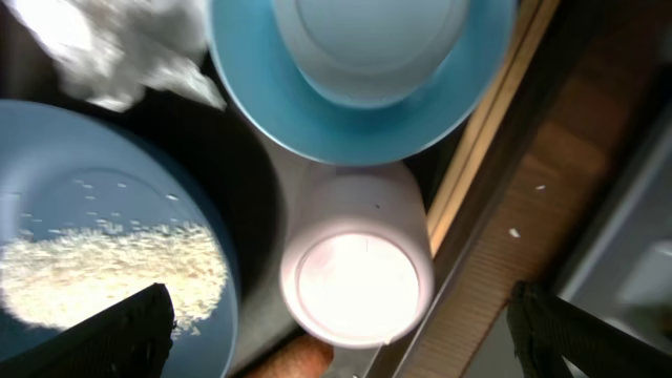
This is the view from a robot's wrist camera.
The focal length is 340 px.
pixel 162,350 depth value: 91 mm
pixel 108,225 depth value: 221 mm
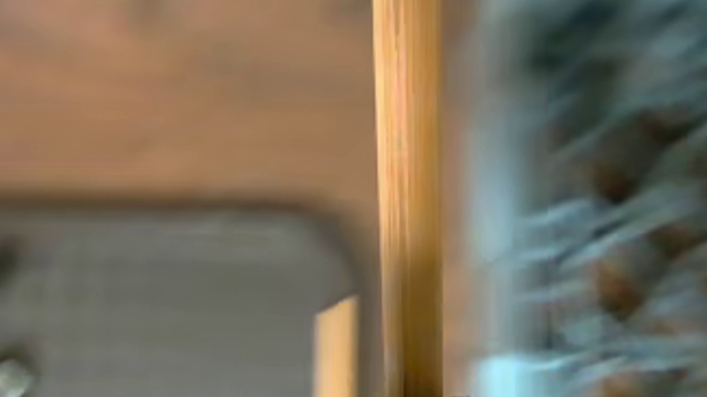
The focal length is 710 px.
pixel 77,5 depth value: 372 mm
pixel 540,256 depth value: 321 mm
